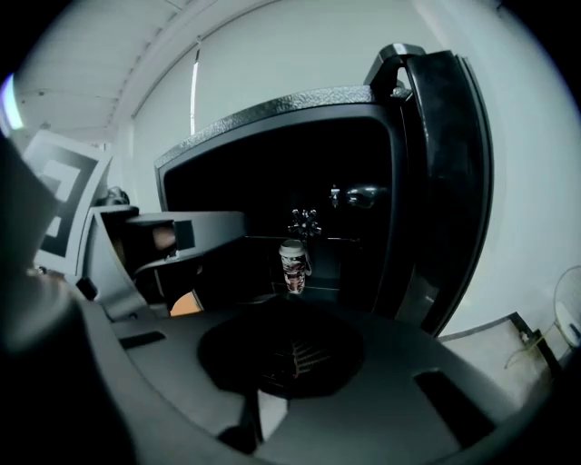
Please tell me whether point (288,263) or point (286,110) is farther from the camera.
a: point (288,263) b: point (286,110)
a
Which would the camera see as farther away: point (269,103) or point (405,138)?
a: point (405,138) b: point (269,103)
b
Along the viewing direction, how far away is point (331,263)?
a: 46.5 centimeters b: 73.7 centimeters
a
If I'm looking through this camera, how far away is point (283,262)?
a: 26.6 centimeters b: 43.4 centimeters
b
If you stretched a string from point (269,103) straight to point (288,263), how long would it be?
a: 189.8 centimeters b: 39.5 centimeters c: 416.2 centimeters d: 86.5 centimeters
b
